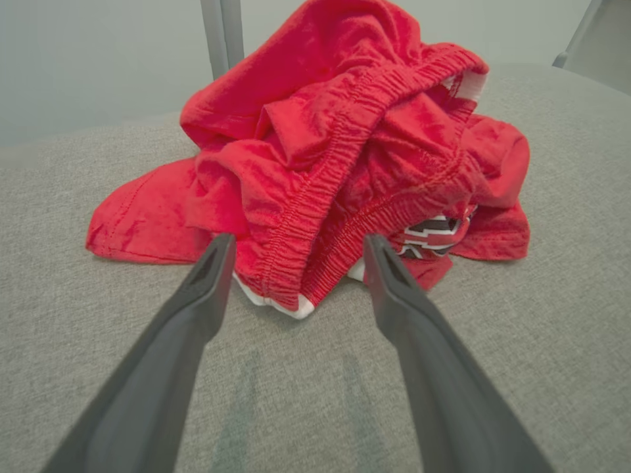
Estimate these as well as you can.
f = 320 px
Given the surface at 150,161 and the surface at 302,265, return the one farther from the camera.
surface at 150,161
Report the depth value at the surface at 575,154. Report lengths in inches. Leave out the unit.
12.0
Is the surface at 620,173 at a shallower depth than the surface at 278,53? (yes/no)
no
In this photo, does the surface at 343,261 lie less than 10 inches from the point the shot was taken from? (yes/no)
yes
